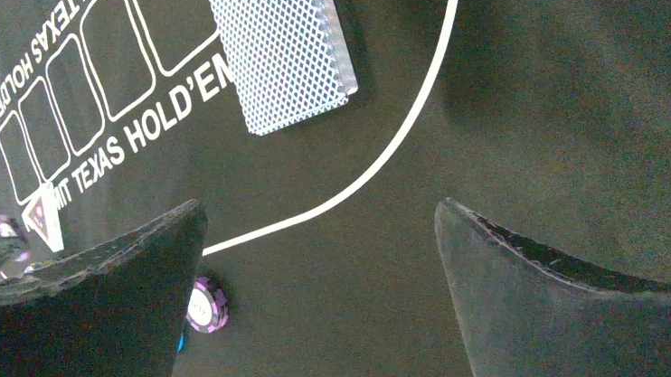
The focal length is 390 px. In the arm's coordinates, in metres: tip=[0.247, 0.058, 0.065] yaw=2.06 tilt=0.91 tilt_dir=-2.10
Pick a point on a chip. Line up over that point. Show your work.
Chip: pixel (206, 308)
Going straight down, the gripper lands at: (385, 180)
Gap right in the image ~ -0.130 m
Gap up in the image ~ -0.104 m
Image right, in the arm's axes = (cos(yaw), sin(yaw)) = (cos(2.06), sin(2.06)) = (-0.470, 0.883)
Image up, in the arm's axes = (-sin(yaw), cos(yaw)) = (-0.883, -0.470)
Move = gap right * image right + gap up * image up = -0.130 * (-0.470, 0.883) + (-0.104) * (-0.883, -0.470) = (0.153, -0.066) m
Goal = tip + move = (0.247, 0.058) + (0.153, -0.066) = (0.400, -0.008) m
Distance to move = sqrt(0.153**2 + (-0.066)**2) = 0.167 m
Lined up to begin with (within 0.02 m)? 0.167 >= 0.02, so no
